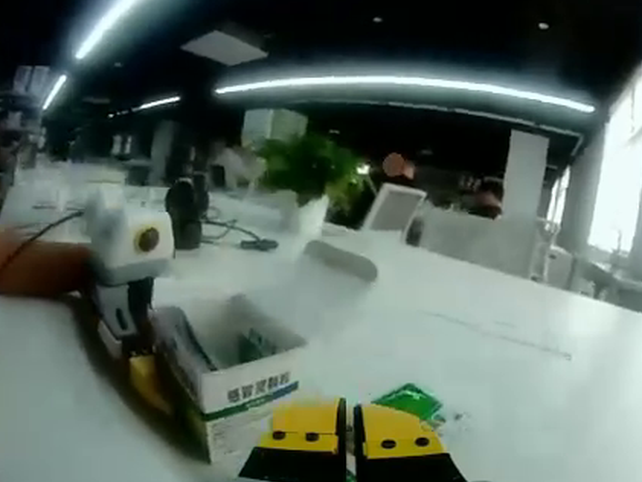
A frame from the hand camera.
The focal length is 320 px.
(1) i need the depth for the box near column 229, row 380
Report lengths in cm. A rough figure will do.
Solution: ~16 centimetres
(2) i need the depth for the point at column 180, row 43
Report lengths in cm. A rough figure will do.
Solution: ~326 centimetres
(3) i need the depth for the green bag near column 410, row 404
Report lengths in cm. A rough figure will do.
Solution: ~22 centimetres
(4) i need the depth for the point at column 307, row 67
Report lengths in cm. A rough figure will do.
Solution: ~377 centimetres
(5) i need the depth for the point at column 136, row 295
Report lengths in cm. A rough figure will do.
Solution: ~25 centimetres
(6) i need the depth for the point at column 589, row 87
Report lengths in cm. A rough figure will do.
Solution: ~238 centimetres
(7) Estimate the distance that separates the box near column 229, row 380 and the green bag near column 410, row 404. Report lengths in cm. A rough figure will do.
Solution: ~14 centimetres
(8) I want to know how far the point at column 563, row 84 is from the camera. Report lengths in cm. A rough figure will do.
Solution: ~256 centimetres
